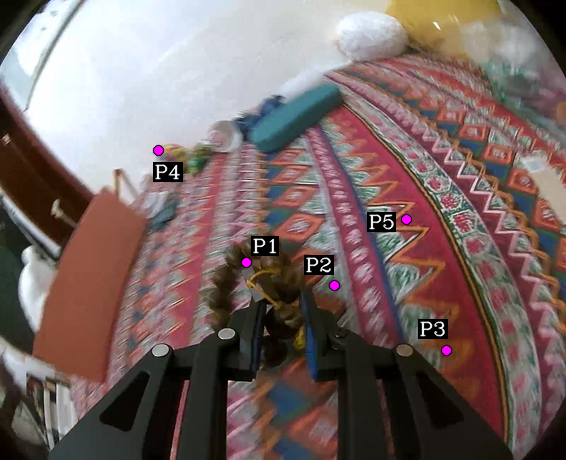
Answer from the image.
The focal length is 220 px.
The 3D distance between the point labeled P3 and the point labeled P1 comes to 143 millimetres.
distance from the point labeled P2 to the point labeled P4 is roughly 464 millimetres
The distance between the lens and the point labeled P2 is 138 millimetres.
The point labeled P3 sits 77 millimetres from the camera.
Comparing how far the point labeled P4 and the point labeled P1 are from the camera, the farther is the point labeled P4.
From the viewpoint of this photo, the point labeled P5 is 132 millimetres away.
